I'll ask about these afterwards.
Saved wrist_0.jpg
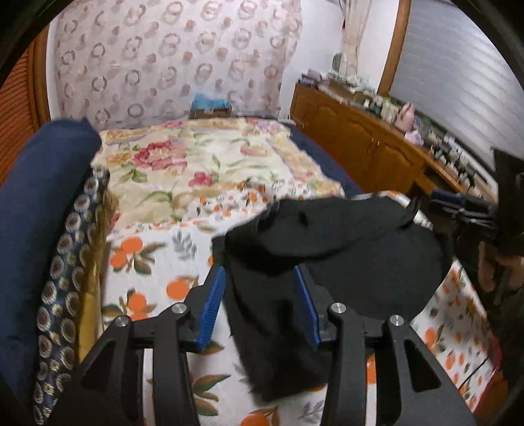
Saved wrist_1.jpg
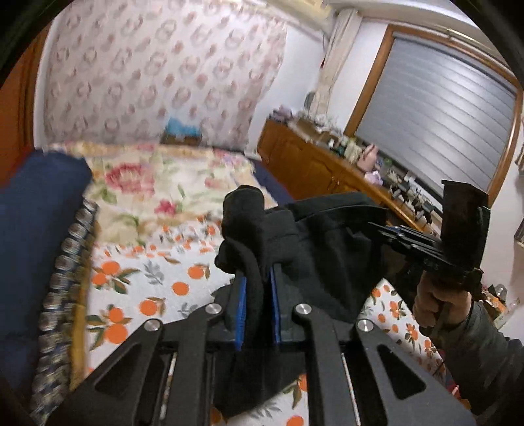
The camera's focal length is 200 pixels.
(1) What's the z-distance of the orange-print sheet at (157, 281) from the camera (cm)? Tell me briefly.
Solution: The orange-print sheet at (157, 281) appears at a camera distance of 23 cm.
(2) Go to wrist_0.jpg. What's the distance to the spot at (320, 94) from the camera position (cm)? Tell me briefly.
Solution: The depth of the spot at (320, 94) is 155 cm.
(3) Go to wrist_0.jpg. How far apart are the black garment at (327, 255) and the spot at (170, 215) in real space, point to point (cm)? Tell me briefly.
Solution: The estimated distance from the spot at (170, 215) to the black garment at (327, 255) is 50 cm.
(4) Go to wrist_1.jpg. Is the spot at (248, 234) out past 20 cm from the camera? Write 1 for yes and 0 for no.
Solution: 0
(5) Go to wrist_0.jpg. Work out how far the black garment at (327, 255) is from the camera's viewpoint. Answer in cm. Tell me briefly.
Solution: The distance from the camera to the black garment at (327, 255) is 18 cm.
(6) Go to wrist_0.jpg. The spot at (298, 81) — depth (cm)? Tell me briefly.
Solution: The spot at (298, 81) appears at a camera distance of 176 cm.
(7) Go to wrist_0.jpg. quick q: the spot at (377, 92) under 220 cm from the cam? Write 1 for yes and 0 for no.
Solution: 1
